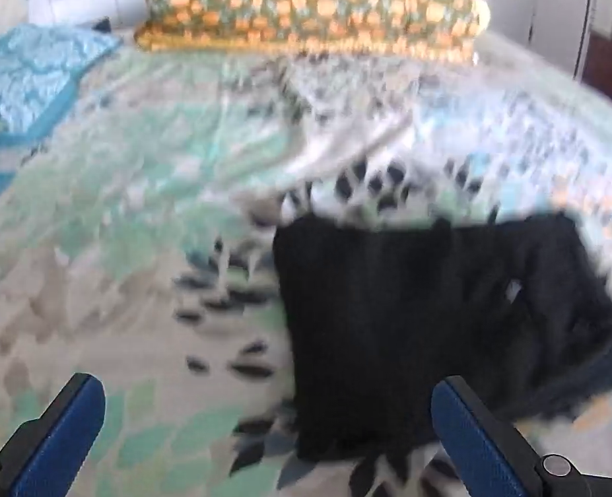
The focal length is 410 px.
The estimated depth of the point at [331, 178] from the camera is 21.2 inches.
Along the camera's viewing axis, the point at [102, 43] is 41.3 inches out.
Seen from the camera, the point at [394, 367] lies at a depth of 11.2 inches.
The 3D distance between the point at [557, 453] and the point at [431, 255] comes to 8.4 inches.
The z-distance from the camera to the point at [431, 255] is 14.5 inches.
Relative to the camera, the point at [557, 453] sits at a depth of 9.8 inches.
For the point at [433, 98] versus the point at [463, 41], closer to the camera is the point at [433, 98].
The straight-line distance between the point at [394, 367] and the point at [463, 41] is 40.7 inches.
